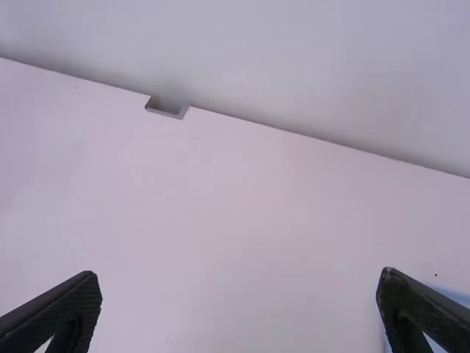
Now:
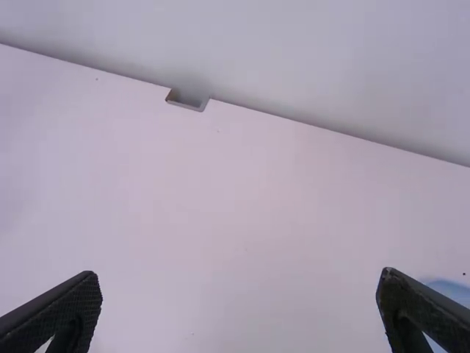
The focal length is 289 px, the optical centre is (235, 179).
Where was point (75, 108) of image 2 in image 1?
[53, 116]
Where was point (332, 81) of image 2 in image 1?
[310, 88]
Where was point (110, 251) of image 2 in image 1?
[87, 261]
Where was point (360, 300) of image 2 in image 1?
[340, 306]
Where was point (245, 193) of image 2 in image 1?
[225, 201]
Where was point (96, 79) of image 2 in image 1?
[75, 86]
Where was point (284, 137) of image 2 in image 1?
[264, 144]
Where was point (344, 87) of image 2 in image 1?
[322, 95]
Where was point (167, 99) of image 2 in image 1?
[147, 107]
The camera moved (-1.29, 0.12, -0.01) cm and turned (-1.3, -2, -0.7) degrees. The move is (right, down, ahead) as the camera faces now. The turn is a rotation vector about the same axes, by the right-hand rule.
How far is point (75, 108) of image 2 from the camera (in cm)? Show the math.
Match in image 1: (53, 116)
Lens distortion: small
Corrected for the turn = (53, 116) rotated by (1.3, 2, 0.7) degrees = (67, 108)
Disparity in x = 67 − 75 = -8 px, too small to triangulate
Depth ≈ 43.9 cm
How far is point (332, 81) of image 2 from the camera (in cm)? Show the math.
Match in image 1: (310, 88)
Lens distortion: small
Corrected for the turn = (310, 88) rotated by (1.3, 2, 0.7) degrees = (323, 81)
Disparity in x = 323 − 332 = -9 px, too small to triangulate
Depth ≈ 39.2 cm
